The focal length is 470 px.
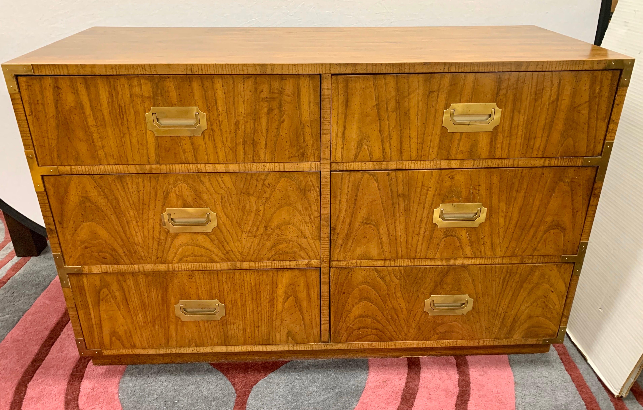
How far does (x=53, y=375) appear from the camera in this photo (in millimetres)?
1095

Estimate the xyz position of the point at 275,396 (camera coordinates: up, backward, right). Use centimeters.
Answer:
(-43, -104, -10)

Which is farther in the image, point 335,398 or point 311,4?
point 311,4

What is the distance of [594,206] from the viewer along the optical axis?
3.14ft

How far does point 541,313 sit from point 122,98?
3.28 feet

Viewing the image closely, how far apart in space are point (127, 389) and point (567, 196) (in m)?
1.05

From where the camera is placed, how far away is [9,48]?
126cm

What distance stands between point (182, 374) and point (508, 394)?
0.75 metres

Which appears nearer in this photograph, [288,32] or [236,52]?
[236,52]

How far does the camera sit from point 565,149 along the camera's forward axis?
2.98 feet

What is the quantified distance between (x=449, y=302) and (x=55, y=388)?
0.92 meters

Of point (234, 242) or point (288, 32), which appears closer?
point (234, 242)

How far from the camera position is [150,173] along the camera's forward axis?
35.4 inches

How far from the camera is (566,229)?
0.98 meters

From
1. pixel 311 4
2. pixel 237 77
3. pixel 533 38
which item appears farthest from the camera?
pixel 311 4

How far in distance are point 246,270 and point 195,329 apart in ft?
0.64

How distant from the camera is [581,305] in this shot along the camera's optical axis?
1202mm

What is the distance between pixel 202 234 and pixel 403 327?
0.51 m

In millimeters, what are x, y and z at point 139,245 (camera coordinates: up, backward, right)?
(-84, -965, -377)

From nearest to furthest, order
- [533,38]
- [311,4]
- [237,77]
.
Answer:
[237,77] < [533,38] < [311,4]

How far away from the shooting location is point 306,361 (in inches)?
44.9

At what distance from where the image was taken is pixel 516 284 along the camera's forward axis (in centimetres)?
104

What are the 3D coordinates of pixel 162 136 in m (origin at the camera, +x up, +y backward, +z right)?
(0.13, -0.87, -0.30)
